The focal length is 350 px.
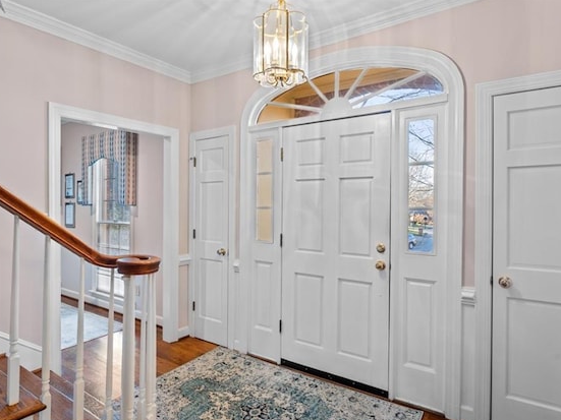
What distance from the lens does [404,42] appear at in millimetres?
2500

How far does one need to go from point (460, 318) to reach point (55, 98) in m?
3.30

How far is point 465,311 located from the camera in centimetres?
225

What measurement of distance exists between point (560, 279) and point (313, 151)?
1.81 metres

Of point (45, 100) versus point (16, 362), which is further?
point (45, 100)

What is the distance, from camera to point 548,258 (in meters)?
2.03

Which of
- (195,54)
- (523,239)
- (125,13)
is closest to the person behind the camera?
(523,239)

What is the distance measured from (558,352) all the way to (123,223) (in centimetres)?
456

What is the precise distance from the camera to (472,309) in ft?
7.31

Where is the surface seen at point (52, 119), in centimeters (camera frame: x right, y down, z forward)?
(-173, -69, 265)

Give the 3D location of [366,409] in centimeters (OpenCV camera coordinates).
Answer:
(58, 136, 239)

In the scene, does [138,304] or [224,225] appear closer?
[224,225]

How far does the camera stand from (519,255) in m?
2.11

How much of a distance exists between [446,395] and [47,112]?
136 inches

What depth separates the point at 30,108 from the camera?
8.37 ft

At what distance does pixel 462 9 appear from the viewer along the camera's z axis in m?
2.29

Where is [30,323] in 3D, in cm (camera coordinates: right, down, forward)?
(-185, 84, 257)

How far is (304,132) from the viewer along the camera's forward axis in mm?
2915

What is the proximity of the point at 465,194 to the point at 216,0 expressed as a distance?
2.08 metres

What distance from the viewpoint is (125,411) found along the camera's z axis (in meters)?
1.48

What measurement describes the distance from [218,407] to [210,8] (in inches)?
108

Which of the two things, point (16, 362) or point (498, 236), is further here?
point (498, 236)

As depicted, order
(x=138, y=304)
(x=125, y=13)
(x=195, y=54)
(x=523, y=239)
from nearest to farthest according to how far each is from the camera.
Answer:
(x=523, y=239) < (x=125, y=13) < (x=195, y=54) < (x=138, y=304)
